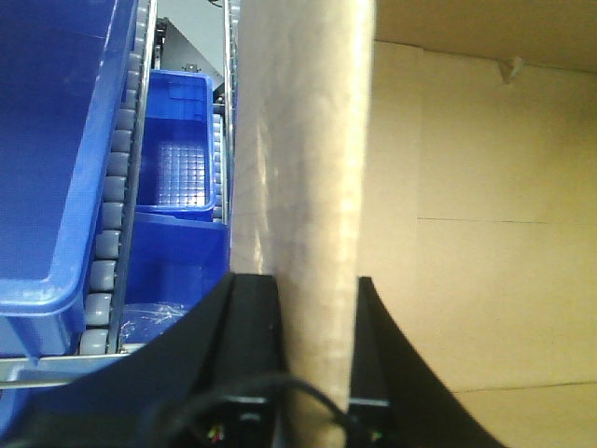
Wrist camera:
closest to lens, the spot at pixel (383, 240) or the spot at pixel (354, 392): the spot at pixel (354, 392)
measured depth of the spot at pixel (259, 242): 133 mm
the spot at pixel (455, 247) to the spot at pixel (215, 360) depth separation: 274 mm
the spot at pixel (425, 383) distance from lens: 78 mm
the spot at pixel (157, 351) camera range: 79 mm
